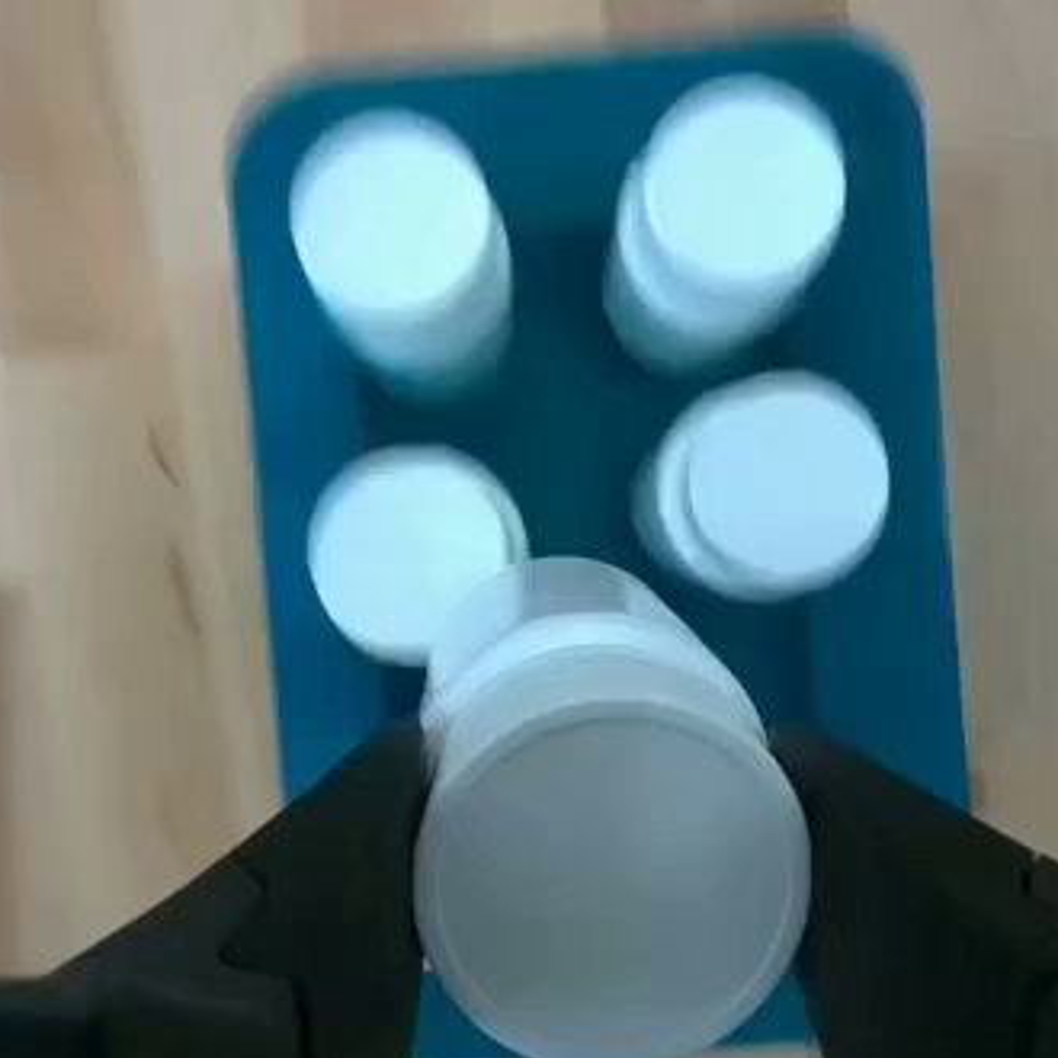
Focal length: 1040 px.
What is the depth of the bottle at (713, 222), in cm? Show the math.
Actual span ≈ 3.7 cm
Endpoints: (633, 168), (806, 284)
Apparent span = √((806 - 633)² + (284 - 168)²) = 208 px
Distance from the camera = focal length · actual span / apparent span = 1040 · 3.7 / 208 = 18.5 cm
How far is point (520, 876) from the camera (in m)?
0.09
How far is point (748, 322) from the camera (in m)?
0.20
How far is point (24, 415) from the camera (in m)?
0.26
